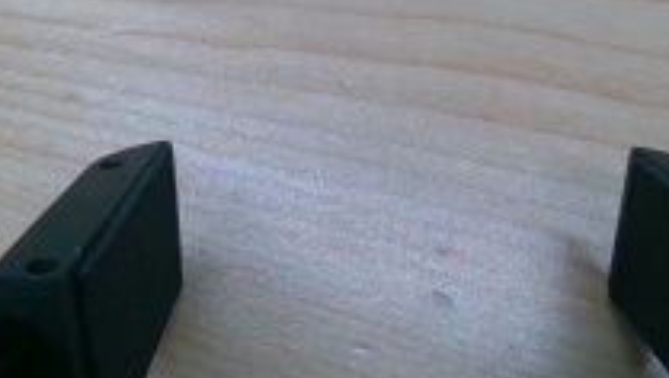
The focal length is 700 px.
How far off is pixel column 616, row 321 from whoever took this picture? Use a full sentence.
The range from the camera to pixel column 616, row 321 is 10.2 centimeters.

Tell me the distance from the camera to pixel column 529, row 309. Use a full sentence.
From the viewpoint of this photo, pixel column 529, row 309 is 10.3 centimeters away.

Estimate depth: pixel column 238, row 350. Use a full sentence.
As far as I can tell, pixel column 238, row 350 is 10.0 centimeters from the camera.

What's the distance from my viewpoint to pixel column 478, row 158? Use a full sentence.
The camera sees pixel column 478, row 158 at a depth of 11.4 centimeters.

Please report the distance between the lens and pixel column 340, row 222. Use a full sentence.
The distance between the camera and pixel column 340, row 222 comes out to 10.9 centimeters.

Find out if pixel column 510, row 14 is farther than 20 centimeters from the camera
no

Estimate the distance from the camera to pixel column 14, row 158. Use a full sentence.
The camera depth at pixel column 14, row 158 is 11.4 centimeters.

